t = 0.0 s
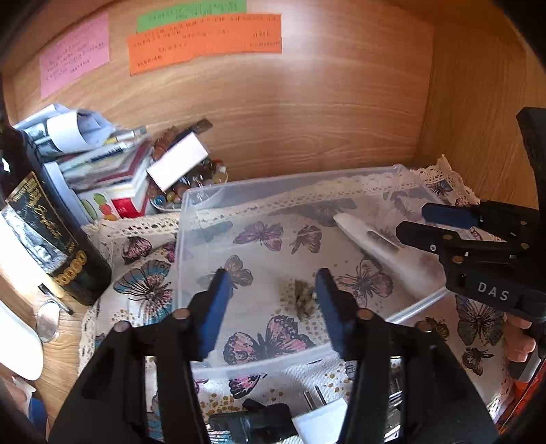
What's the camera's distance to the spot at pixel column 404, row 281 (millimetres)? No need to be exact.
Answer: 168 millimetres
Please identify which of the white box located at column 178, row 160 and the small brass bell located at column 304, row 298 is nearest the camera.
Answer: the small brass bell
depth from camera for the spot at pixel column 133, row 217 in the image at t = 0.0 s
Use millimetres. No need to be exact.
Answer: 204 millimetres
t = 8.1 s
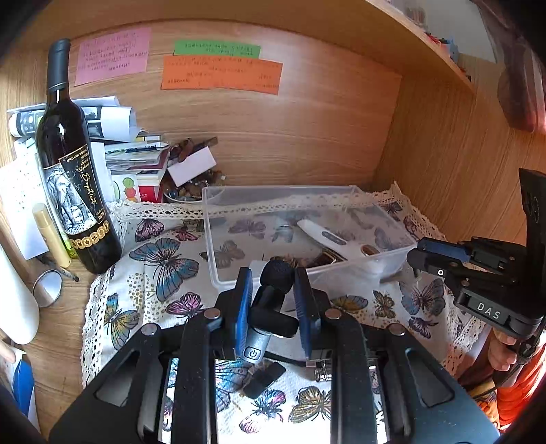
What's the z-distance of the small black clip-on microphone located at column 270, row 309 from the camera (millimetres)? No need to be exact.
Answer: 104 millimetres
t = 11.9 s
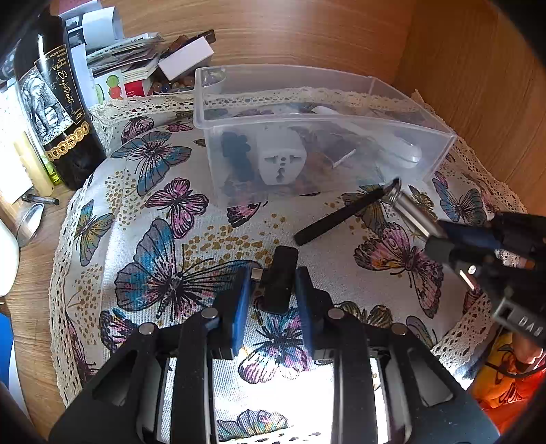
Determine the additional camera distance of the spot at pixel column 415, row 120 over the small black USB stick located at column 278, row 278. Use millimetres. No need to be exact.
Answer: 79 millimetres
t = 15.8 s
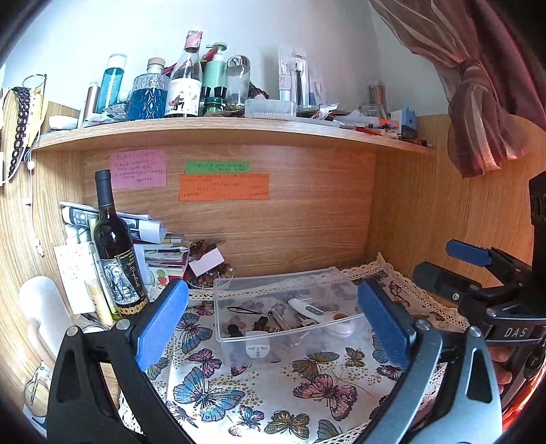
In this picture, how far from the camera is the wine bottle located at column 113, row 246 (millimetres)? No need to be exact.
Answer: 248 millimetres
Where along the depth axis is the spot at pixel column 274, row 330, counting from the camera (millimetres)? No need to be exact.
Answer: 340 millimetres
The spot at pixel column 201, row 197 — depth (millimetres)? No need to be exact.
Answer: 451 millimetres
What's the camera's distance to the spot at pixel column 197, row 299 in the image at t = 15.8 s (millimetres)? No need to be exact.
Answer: 382 millimetres
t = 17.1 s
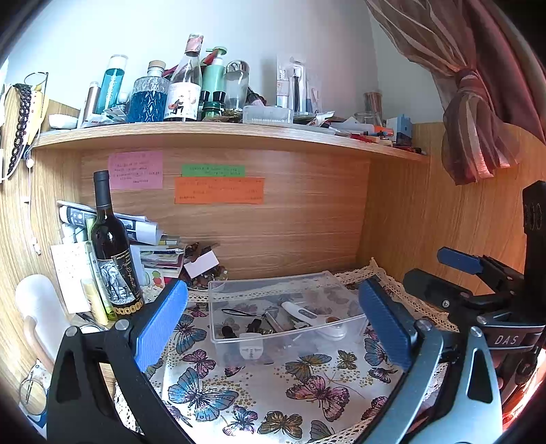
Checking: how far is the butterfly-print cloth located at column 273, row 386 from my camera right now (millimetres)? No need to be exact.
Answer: 230 millimetres
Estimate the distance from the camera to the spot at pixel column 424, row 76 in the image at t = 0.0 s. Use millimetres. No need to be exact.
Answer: 253 millimetres
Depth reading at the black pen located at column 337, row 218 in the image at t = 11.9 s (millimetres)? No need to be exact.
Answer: 150 millimetres
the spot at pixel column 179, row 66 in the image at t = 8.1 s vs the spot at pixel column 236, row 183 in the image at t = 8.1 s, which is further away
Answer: the spot at pixel column 236, row 183 in the image at t = 8.1 s
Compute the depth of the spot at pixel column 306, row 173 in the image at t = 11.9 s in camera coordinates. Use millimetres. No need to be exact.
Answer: 150 millimetres
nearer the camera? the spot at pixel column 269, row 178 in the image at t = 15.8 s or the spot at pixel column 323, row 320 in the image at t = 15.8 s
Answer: the spot at pixel column 323, row 320 in the image at t = 15.8 s
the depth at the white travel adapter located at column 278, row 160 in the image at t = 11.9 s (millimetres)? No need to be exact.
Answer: 130 millimetres
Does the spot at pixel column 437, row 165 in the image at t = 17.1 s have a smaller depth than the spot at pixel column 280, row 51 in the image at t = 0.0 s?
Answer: no
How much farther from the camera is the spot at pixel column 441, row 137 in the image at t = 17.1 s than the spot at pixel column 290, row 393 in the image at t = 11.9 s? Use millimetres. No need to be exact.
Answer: 224 millimetres
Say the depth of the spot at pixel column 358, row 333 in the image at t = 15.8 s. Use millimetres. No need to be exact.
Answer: 321 millimetres
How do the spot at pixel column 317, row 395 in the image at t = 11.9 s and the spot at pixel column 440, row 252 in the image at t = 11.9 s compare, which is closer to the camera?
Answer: the spot at pixel column 317, row 395 in the image at t = 11.9 s
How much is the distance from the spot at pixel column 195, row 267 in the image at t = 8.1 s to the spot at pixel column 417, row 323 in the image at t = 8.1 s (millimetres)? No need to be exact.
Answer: 303 millimetres
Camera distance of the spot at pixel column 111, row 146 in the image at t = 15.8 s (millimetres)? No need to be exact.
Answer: 311 millimetres
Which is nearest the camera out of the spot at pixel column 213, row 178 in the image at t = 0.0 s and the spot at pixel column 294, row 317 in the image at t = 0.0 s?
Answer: the spot at pixel column 294, row 317 in the image at t = 0.0 s
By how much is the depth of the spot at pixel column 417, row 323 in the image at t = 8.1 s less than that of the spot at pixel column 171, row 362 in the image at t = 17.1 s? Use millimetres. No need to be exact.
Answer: 38 millimetres
